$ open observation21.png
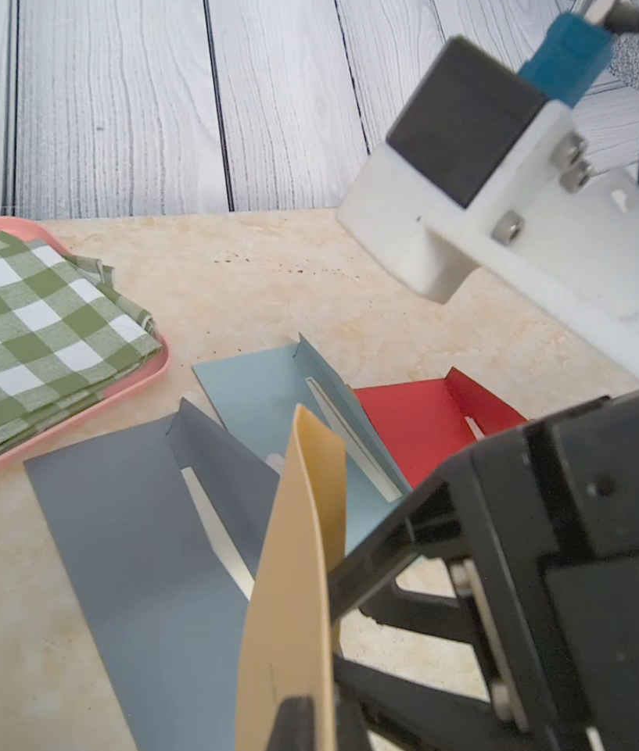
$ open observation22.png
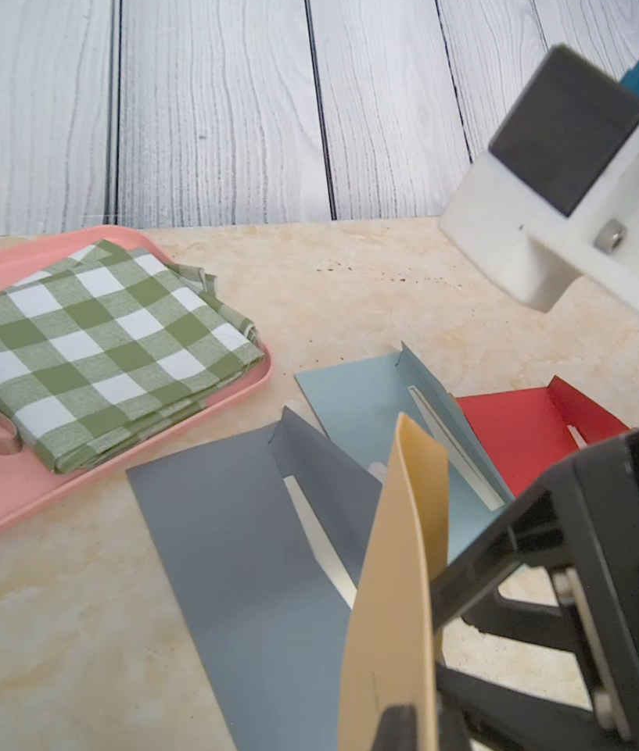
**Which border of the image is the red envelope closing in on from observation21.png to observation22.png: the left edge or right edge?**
right edge

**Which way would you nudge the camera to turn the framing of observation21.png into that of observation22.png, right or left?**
left

